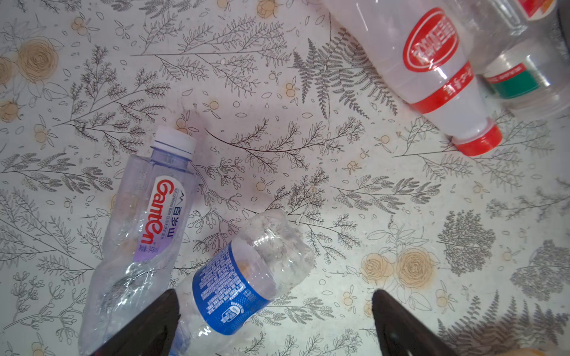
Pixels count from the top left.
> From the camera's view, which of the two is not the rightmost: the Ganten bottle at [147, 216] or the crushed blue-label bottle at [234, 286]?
The Ganten bottle.
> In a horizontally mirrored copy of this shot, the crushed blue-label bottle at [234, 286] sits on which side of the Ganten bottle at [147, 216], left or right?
Left.
